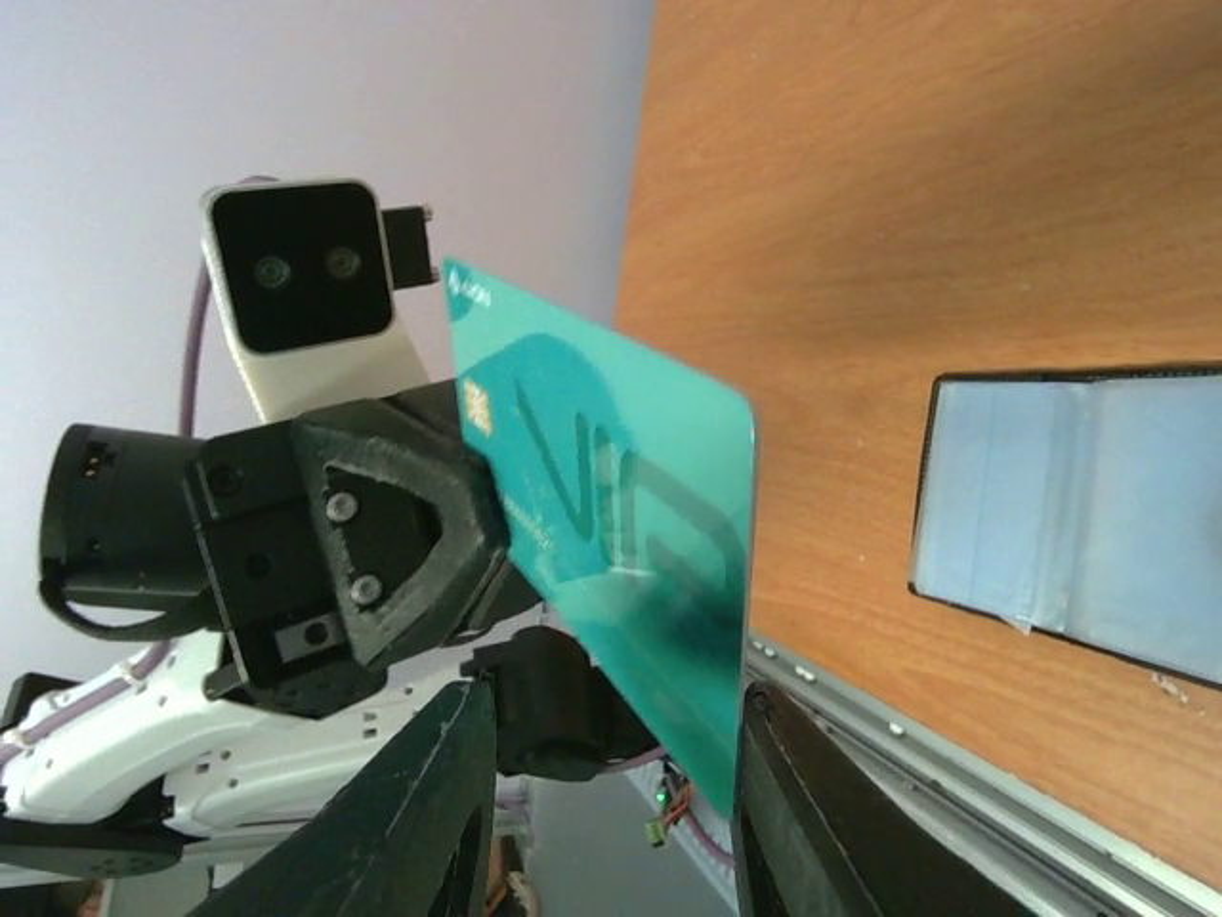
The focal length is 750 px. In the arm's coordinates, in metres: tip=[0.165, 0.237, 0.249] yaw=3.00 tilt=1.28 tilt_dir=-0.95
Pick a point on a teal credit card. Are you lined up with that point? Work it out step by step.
Teal credit card: at (621, 449)
Spot straight below the gripper: (662, 718)
Offset right in the picture ~ 0.016 m (measured parallel to the ground, though from here the point appears left of the landing spot)
Offset up in the picture ~ 0.031 m
Picture right, in the arm's axes = (cos(yaw), sin(yaw)) = (cos(3.00), sin(3.00)) = (-0.990, 0.141)
Picture up, in the arm's axes = (-sin(yaw), cos(yaw)) = (-0.141, -0.990)
Move = offset right * picture right + offset up * picture up = 0.016 * (-0.990, 0.141) + 0.031 * (-0.141, -0.990) = (-0.020, -0.028) m
Goal = tip + move = (0.165, 0.237) + (-0.020, -0.028) = (0.145, 0.209) m
Length of the move = sqrt((-0.020)**2 + (-0.028)**2) = 0.034 m
Lined up (within 0.02 m)? 0.034 >= 0.02, so no
